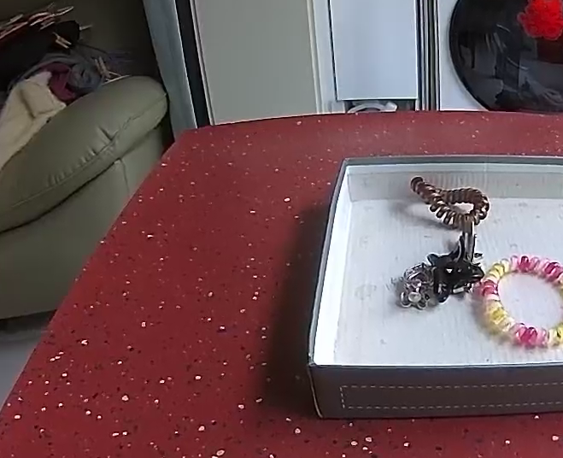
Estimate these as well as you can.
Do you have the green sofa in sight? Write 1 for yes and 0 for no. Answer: 1
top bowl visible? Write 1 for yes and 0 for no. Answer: 0
